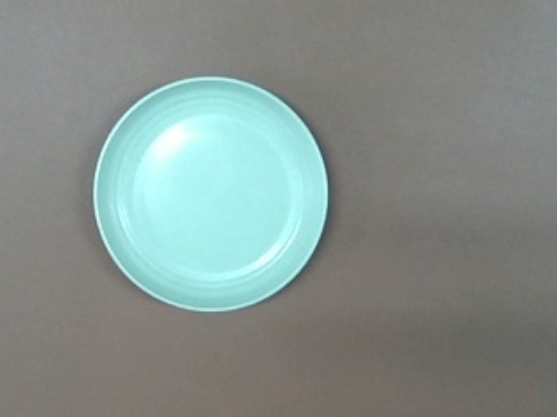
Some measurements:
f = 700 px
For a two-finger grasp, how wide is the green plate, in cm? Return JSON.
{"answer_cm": 20.2}
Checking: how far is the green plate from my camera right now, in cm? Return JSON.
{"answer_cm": 61.2}
